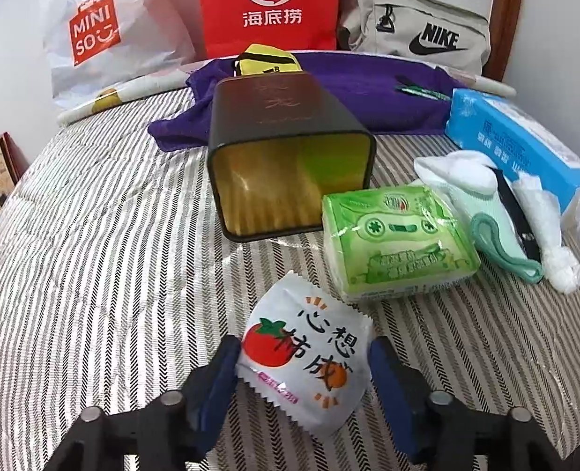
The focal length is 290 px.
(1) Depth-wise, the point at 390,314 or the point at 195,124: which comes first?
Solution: the point at 390,314
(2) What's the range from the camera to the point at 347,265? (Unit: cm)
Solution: about 12.4 centimetres
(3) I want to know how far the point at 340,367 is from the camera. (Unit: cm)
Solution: about 10.4 centimetres
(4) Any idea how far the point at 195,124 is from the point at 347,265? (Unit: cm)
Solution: about 17.9 centimetres
